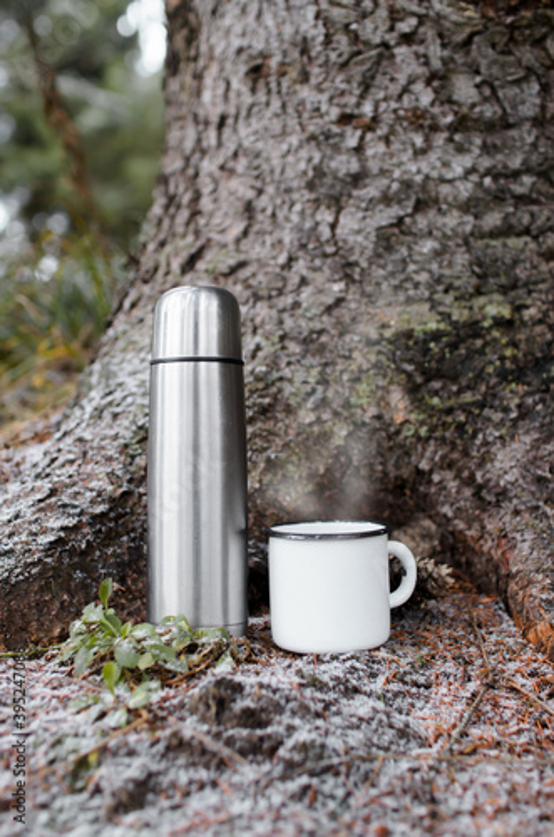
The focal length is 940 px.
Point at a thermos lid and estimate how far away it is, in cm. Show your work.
Pixel: (196, 325)
Edge pixels: (154, 327), (240, 322)
Apparent size = √((240 - 154)² + (327 - 322)²) = 86 px
Real size ≈ 6.1 cm
Depth = focal length × real size / apparent size = 940 × 6.1 / 86 = 66.7 cm
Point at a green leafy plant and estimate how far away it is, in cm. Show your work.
Pixel: (139, 655)
Edge pixels: (59, 658), (246, 652)
Apparent size = √((246 - 59)² + (658 - 652)²) = 187 px
Real size ≈ 12.4 cm
Depth = focal length × real size / apparent size = 940 × 12.4 / 187 = 62.3 cm
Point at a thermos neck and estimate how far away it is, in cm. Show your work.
Pixel: (196, 360)
Edge pixels: (151, 360), (243, 360)
Apparent size = 243 - 151 = 92 px
Real size ≈ 6.7 cm
Depth = focal length × real size / apparent size = 940 × 6.7 / 92 = 68.5 cm
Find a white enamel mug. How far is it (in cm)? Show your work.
Pixel: (333, 585)
Edge pixels: (271, 613), (410, 553)
Apparent size = √((410 - 271)² + (613 - 553)²) = 151 px
Real size ≈ 10.4 cm
Depth = focal length × real size / apparent size = 940 × 10.4 / 151 = 64.7 cm
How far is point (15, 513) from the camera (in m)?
0.743
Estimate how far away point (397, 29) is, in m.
0.845
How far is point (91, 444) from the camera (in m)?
0.795
